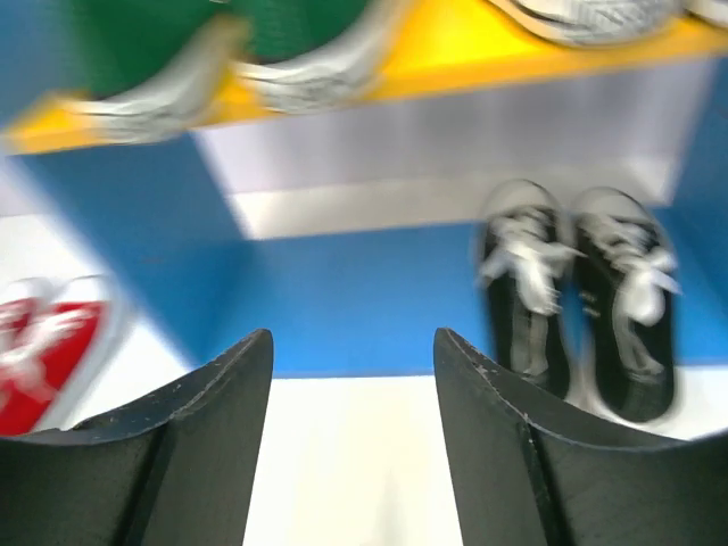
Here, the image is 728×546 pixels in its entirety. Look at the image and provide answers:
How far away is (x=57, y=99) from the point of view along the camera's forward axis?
28.8 cm

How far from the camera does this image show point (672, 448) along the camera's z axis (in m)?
0.04

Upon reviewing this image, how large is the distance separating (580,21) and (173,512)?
0.23 metres

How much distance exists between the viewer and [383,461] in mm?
364

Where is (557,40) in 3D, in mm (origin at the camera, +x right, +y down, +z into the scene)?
(89, -109, 203)

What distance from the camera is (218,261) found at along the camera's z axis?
0.50 m

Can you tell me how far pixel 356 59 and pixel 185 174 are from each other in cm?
30.0

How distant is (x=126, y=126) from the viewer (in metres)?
0.21

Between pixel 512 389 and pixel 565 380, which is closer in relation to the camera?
pixel 512 389

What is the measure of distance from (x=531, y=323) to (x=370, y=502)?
7.29 inches

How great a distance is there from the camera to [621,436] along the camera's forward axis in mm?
66

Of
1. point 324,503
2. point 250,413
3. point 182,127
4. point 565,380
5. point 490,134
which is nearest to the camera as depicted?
point 250,413

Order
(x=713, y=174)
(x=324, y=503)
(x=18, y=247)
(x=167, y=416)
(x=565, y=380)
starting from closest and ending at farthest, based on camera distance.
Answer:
(x=167, y=416) → (x=565, y=380) → (x=324, y=503) → (x=713, y=174) → (x=18, y=247)

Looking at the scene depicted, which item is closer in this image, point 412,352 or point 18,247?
point 412,352

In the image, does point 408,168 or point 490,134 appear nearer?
point 490,134

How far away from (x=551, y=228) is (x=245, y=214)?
43.0cm

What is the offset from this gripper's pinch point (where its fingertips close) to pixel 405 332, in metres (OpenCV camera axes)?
(0.044, 0.035, 0.288)

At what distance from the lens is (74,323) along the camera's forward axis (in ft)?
1.60

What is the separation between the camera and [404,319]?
0.45 meters

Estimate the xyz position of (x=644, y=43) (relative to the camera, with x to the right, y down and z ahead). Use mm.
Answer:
(126, -105, 198)

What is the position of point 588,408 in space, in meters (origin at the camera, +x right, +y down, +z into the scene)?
(0.172, 0.101, 0.338)

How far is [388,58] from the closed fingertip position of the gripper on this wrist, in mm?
146

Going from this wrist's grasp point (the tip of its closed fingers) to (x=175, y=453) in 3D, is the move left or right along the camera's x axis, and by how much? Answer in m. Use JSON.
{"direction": "left", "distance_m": 0.026}

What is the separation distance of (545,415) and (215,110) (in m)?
0.22

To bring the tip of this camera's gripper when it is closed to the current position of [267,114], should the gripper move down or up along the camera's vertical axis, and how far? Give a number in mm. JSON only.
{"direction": "up", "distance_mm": 101}

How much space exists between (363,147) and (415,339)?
297mm

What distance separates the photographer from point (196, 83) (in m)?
0.22
